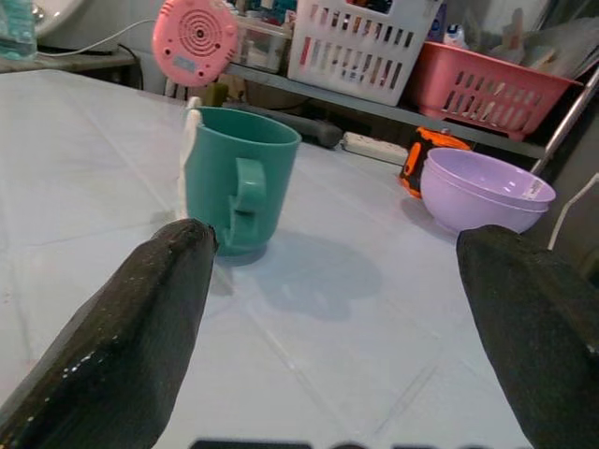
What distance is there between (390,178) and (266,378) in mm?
440

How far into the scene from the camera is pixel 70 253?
9.44 inches

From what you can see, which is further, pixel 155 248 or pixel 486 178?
pixel 486 178

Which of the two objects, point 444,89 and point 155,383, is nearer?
point 155,383

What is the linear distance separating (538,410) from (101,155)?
1.363 feet

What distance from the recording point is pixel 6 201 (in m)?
0.274

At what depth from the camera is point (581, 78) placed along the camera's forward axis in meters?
0.669

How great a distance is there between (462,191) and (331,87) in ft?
1.186

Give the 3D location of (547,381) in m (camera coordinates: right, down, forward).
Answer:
(0.044, 0.029, 0.065)

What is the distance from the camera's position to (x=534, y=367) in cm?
6.9

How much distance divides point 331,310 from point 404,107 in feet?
1.823

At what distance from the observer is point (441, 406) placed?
20.7 centimetres

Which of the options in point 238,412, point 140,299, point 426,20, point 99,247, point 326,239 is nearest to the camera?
point 140,299

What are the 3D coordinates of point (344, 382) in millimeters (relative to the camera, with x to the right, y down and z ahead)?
(26, 90, 206)

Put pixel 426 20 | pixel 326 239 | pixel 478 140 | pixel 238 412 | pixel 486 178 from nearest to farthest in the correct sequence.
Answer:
1. pixel 238 412
2. pixel 326 239
3. pixel 486 178
4. pixel 426 20
5. pixel 478 140

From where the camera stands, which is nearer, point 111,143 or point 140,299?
point 140,299

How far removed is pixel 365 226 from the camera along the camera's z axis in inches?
15.61

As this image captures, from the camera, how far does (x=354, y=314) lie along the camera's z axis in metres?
0.260

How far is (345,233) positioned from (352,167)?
0.225m

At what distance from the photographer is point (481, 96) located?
67.3 centimetres

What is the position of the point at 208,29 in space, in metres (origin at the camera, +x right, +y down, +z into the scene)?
(-0.145, -0.307, 0.605)

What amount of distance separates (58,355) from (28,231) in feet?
0.800

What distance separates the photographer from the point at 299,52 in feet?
2.116
